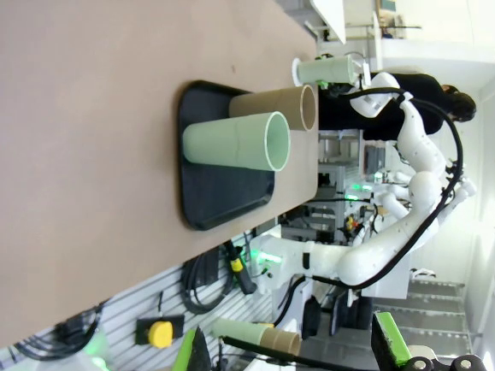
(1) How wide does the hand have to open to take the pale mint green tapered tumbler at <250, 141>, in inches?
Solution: 2.8 in.
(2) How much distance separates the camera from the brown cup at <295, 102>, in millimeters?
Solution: 529 mm.
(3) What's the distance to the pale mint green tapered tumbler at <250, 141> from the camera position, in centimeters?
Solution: 41.7 cm.
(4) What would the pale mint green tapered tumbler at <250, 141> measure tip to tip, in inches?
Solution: 6.7 in.
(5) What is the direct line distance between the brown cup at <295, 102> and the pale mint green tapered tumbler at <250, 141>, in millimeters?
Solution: 164 mm.
